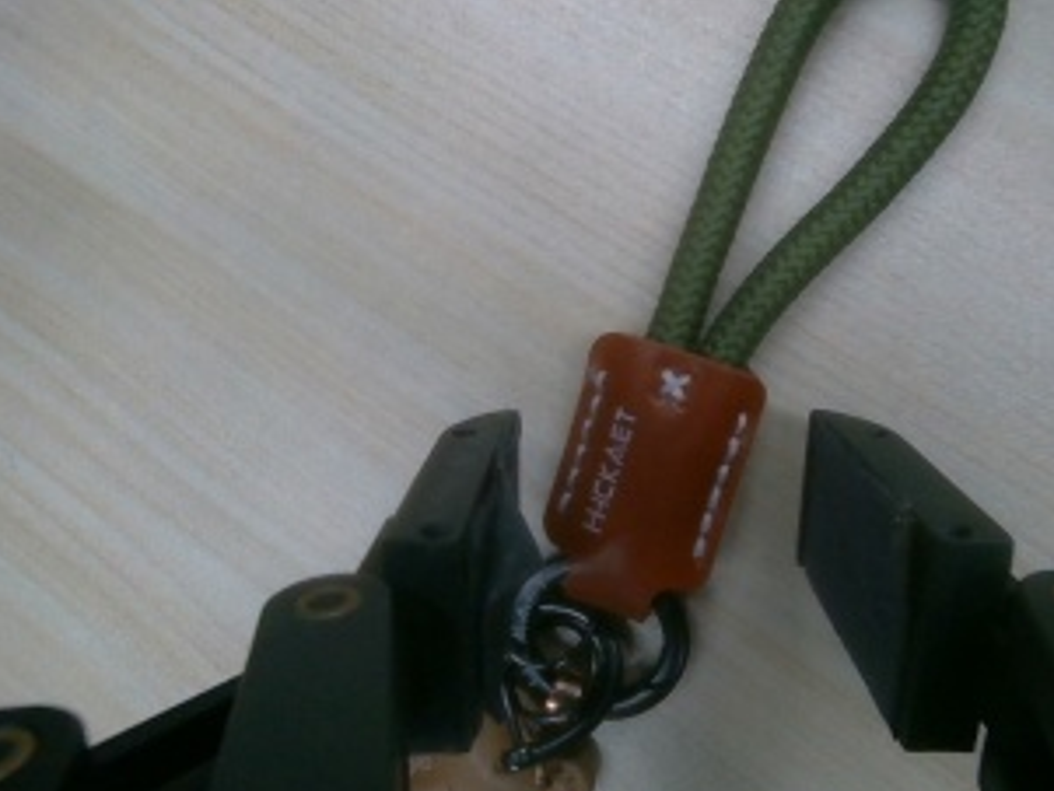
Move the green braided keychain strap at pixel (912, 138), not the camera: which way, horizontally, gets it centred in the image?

left

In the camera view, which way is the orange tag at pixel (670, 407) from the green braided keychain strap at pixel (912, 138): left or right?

left

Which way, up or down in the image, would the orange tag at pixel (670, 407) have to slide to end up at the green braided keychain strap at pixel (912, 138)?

up

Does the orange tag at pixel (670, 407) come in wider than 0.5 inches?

yes

